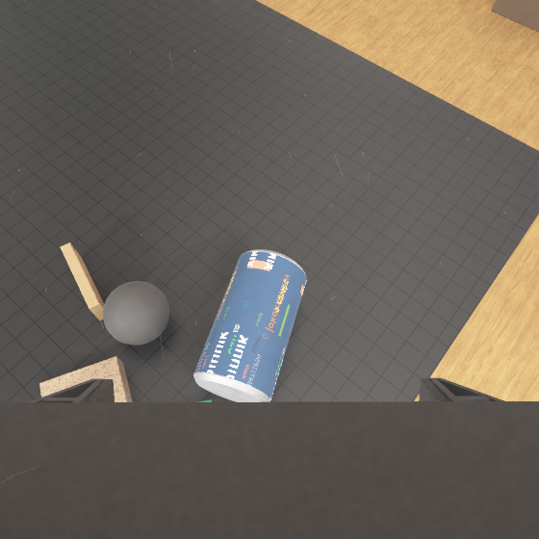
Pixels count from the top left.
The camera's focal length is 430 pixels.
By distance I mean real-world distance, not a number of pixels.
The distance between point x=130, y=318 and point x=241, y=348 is 0.098 m.
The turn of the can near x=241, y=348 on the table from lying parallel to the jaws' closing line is 73°.
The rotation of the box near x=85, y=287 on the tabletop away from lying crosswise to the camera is 58°.
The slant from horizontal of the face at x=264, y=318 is 18°.
